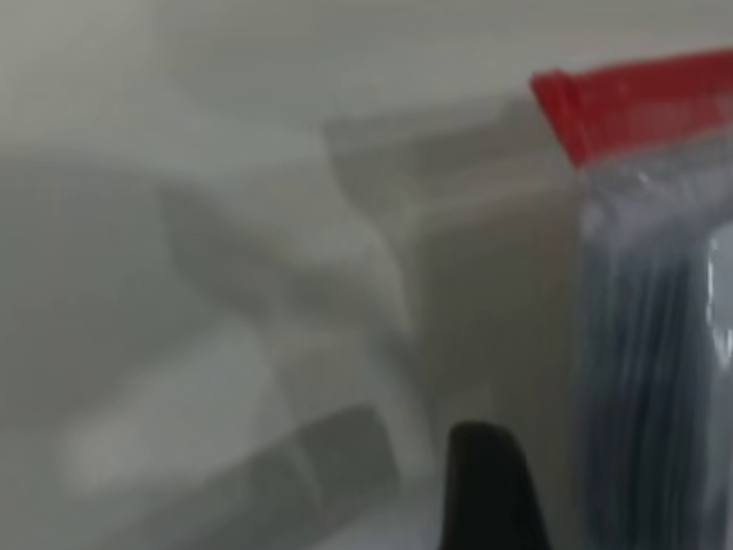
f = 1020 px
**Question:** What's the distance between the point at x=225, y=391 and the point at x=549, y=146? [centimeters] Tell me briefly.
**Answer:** From the point at x=225, y=391 to the point at x=549, y=146 it is 6.6 centimeters.

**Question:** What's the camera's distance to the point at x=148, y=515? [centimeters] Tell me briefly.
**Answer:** The point at x=148, y=515 is at a depth of 12.9 centimeters.

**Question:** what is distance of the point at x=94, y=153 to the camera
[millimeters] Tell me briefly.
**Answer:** The estimated depth of the point at x=94, y=153 from the camera is 126 millimeters.

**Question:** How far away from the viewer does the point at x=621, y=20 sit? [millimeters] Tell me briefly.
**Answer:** In this image, the depth of the point at x=621, y=20 is roughly 173 millimeters.

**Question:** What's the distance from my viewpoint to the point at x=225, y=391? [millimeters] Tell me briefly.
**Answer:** Along the camera's viewing axis, the point at x=225, y=391 is 133 millimeters out.

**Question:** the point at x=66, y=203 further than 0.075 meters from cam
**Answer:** yes

